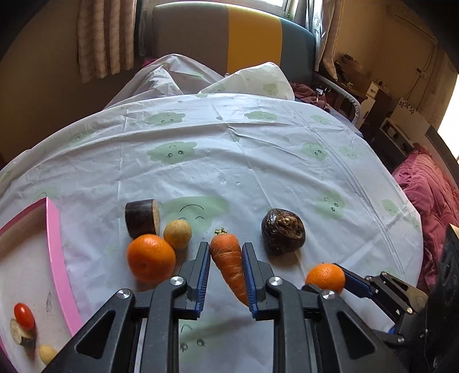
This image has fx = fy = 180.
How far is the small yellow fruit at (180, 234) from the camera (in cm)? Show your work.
Real size ≈ 2.4 cm
Opposite edges: (168, 223), (188, 242)
Size in pixels = √((188 − 168)² + (242 − 223)²) = 28 px
Depth = focal length × real size / size in pixels = 180 × 2.4 / 28 = 15.4 cm
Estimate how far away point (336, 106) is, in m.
1.077
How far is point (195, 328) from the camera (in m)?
0.116
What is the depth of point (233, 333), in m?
0.117
